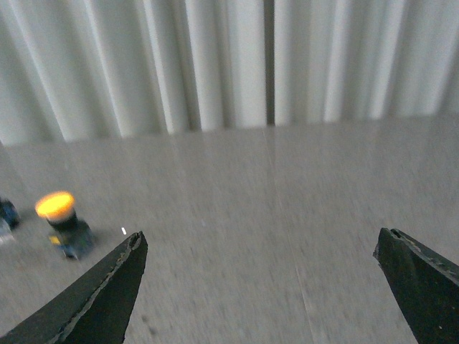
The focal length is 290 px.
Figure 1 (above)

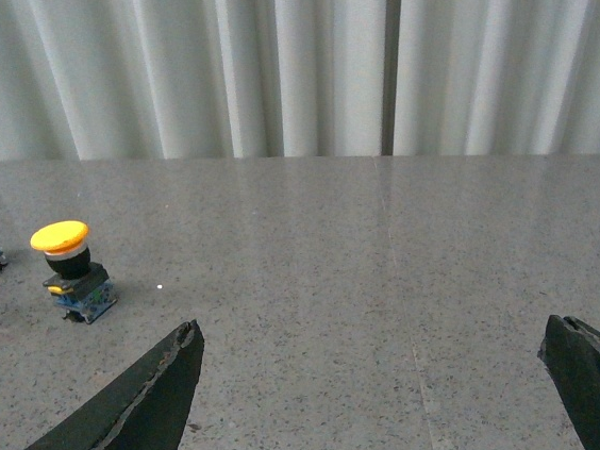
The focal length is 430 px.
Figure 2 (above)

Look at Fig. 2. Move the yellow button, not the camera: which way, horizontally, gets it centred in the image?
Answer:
right
